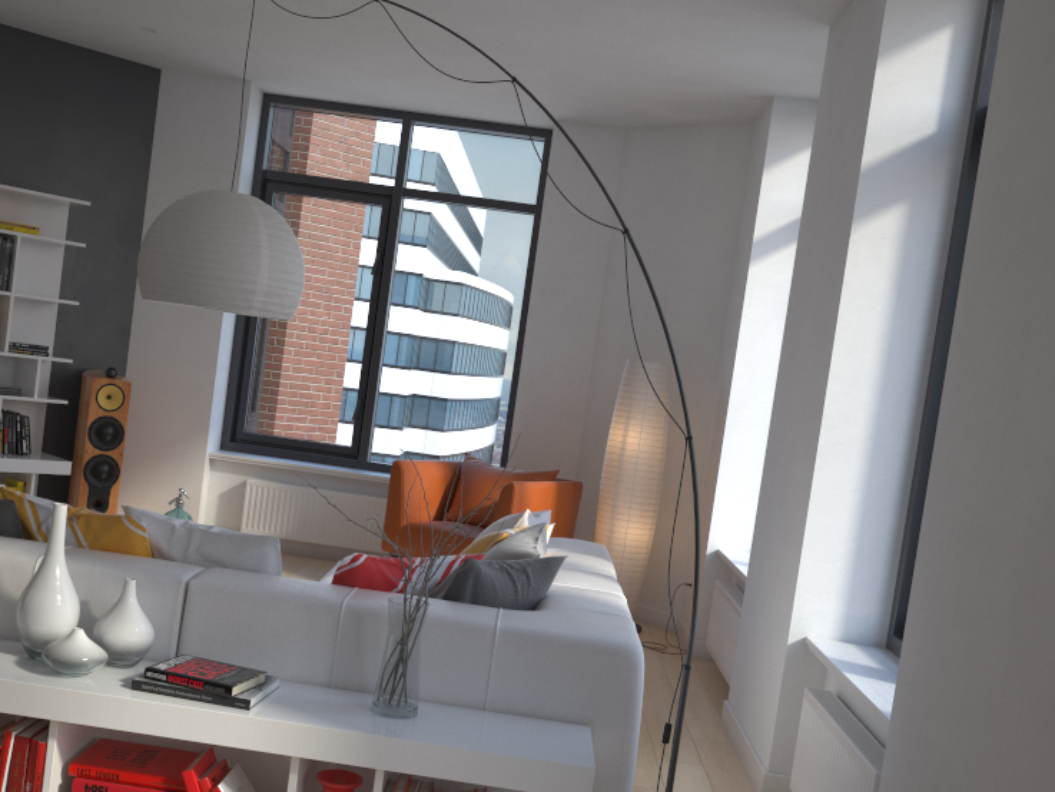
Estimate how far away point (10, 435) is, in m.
7.566
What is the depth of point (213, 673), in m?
3.132
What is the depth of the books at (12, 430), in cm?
761.8
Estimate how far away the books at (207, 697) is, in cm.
317.3
